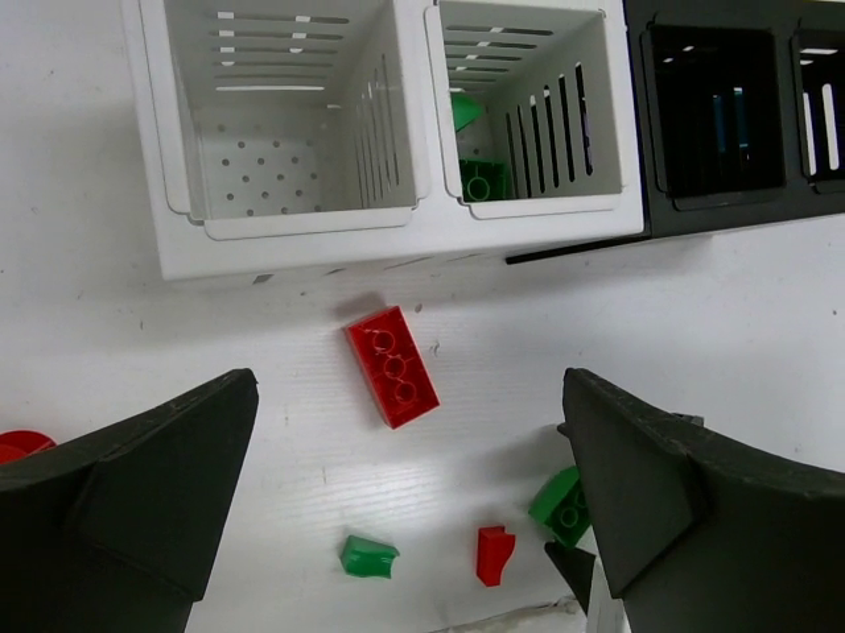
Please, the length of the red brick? 6.4cm.
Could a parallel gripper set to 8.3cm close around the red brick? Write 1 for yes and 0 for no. 1
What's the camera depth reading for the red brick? 29.8cm.
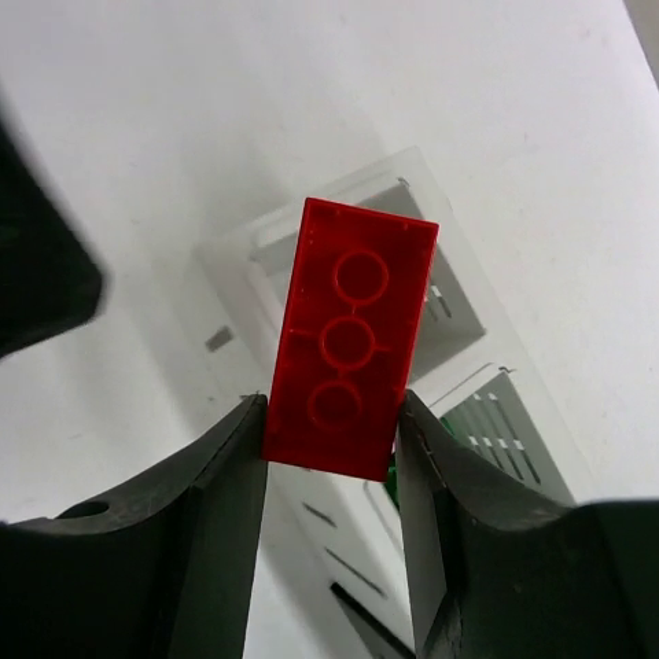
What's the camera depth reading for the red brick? 12.6cm.
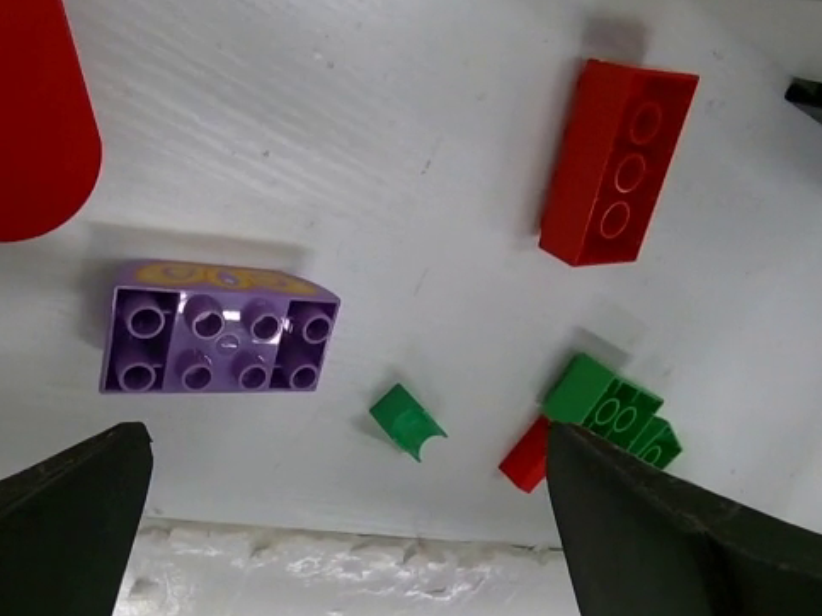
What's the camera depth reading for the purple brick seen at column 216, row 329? 17.4cm.
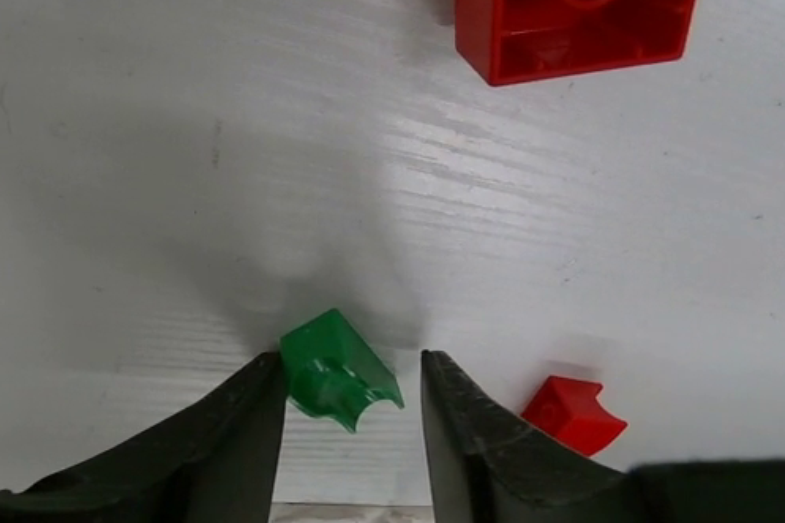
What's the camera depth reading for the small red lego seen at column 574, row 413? 16.3cm.
